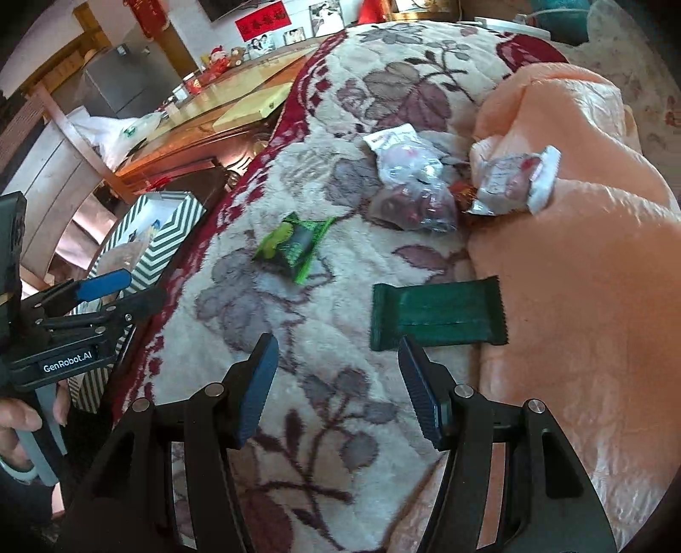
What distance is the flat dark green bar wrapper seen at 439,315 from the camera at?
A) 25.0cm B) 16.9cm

B) 16.9cm

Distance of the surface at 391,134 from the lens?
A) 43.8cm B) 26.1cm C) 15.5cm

B) 26.1cm

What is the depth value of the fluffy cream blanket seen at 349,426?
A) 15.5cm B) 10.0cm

A) 15.5cm

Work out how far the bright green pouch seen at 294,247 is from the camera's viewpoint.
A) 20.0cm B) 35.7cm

A) 20.0cm

